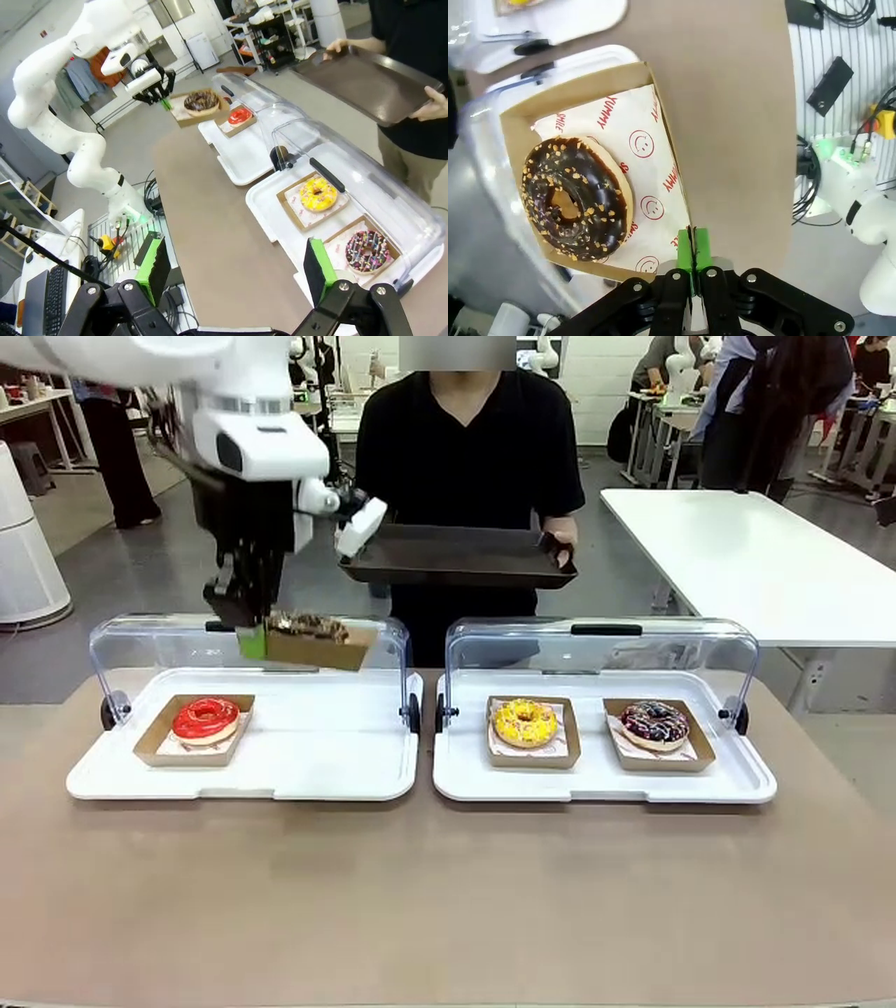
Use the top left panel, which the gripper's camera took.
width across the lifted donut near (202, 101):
9.0 centimetres
